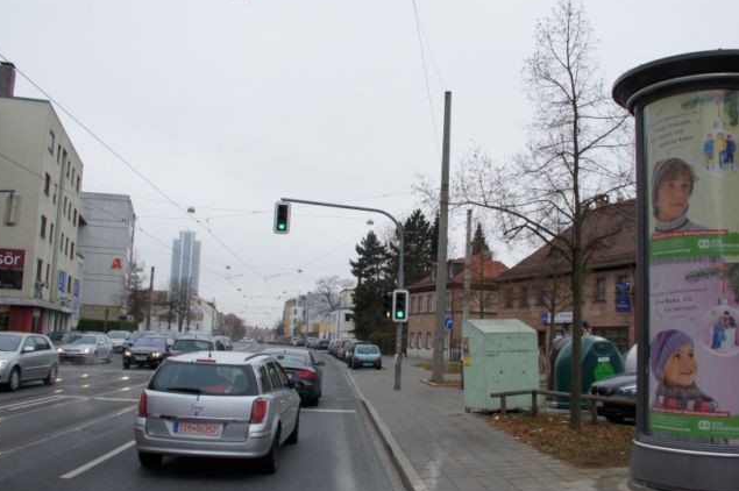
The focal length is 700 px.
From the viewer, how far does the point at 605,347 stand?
1707cm

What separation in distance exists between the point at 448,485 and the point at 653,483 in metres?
2.19

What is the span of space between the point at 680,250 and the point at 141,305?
75.2 meters

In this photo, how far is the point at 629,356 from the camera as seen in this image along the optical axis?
1810 centimetres

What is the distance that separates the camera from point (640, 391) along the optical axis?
25.4 ft

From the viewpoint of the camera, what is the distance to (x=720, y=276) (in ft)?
23.0

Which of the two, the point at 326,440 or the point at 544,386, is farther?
the point at 544,386

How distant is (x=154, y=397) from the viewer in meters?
8.35

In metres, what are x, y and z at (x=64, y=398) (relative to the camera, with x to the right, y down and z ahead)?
(-7.46, 3.75, 17.03)

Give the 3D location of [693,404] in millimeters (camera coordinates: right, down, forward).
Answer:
(3304, 1623, 7067)

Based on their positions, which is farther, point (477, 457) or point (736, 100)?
point (477, 457)

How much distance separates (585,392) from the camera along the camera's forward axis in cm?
1657

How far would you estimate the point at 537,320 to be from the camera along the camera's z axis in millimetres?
44362

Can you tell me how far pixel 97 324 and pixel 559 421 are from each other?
194ft

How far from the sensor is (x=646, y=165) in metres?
7.94

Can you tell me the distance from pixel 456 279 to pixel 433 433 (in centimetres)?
4481

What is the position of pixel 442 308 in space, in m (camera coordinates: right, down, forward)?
(2.61, 2.26, 24.76)

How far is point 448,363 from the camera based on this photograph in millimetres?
44443

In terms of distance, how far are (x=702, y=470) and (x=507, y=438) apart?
518 centimetres

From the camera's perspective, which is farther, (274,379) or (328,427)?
(328,427)

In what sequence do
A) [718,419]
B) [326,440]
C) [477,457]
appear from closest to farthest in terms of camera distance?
[718,419], [477,457], [326,440]

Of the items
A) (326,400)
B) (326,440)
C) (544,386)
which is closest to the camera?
(326,440)

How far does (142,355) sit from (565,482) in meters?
27.0
